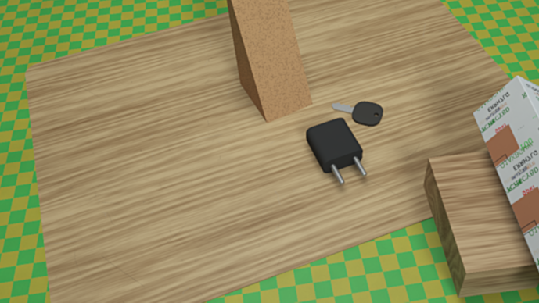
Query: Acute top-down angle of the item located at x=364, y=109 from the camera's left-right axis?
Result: 22°
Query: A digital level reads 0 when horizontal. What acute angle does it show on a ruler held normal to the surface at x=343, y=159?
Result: 1°
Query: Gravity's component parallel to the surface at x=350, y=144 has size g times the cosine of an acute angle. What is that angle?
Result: 89°
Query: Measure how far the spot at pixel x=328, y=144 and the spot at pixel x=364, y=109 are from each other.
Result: 0.061 meters
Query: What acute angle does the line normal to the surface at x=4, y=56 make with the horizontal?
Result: 90°
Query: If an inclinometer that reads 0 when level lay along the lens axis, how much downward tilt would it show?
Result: 51°
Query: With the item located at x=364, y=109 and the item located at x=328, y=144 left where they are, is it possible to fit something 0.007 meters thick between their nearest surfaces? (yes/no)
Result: yes
